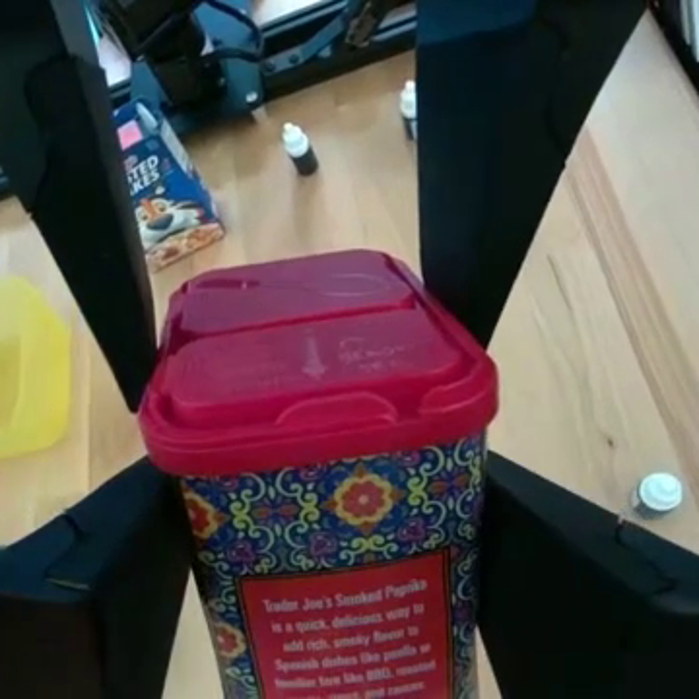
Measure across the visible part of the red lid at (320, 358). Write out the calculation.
Physical size ≈ 4.5 cm
Edges: (152, 383), (471, 336)
Size in pixels = sqrt((471 - 152)^2 + (383 - 336)^2) = 322 px
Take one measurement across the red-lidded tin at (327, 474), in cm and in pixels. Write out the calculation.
Physical size ≈ 4.0 cm
Edges: (175, 474), (482, 474)
Size in pixels = 482 - 175 = 307 px
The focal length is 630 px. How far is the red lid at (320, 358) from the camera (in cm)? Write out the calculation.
Distance = focal length * physical size / size in pixels = 630 * 4.5 / 322 = 8.8 cm
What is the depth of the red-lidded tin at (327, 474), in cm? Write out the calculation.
Distance = focal length * physical size / size in pixels = 630 * 4.0 / 307 = 8.2 cm
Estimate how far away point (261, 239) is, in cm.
49.8
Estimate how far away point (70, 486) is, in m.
0.471
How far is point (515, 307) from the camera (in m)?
0.406
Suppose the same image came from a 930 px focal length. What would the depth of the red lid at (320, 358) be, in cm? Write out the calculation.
Distance = focal length * physical size / size in pixels = 930 * 4.5 / 322 = 13.0 cm
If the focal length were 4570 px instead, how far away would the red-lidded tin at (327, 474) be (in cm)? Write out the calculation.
Distance = focal length * physical size / size in pixels = 4570 * 4.0 / 307 = 59.5 cm
